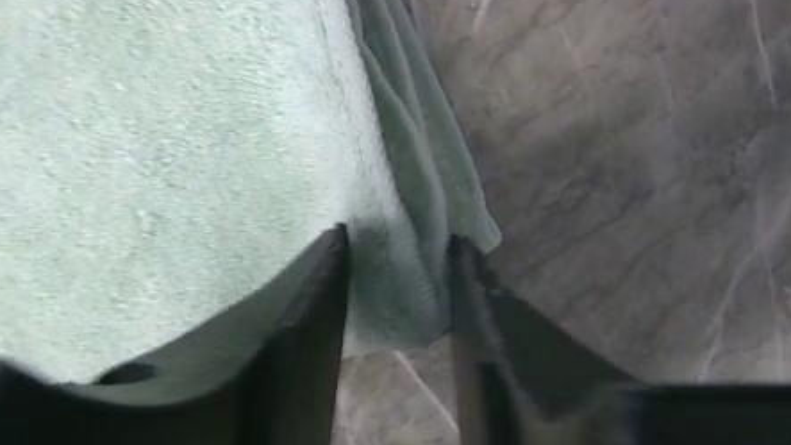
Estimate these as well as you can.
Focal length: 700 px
1. In the direction the gripper is pointing, how far off is the green towel @ (156, 72)? Tell me briefly.
Close to 1.4 inches.
2. Align with the green towel @ (156, 72): left or right? Tell me briefly.
The green towel @ (156, 72)? left.
